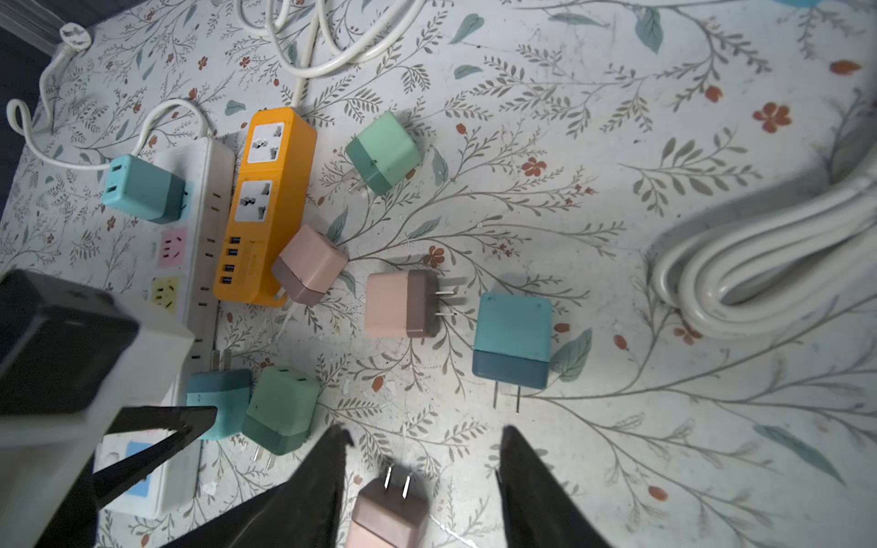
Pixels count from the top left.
Operator: Describe the big teal plug's position with the gripper's fingertips as the reference point: three values x, y, z in mm, camera axes x right, y down, z forward.
Robot: 49, -12, 77
Operator: With x right, y down, z forward as the camera axes, give the position of the white power strip relative to the gripper's fingertips in mm.
Robot: -200, -99, 191
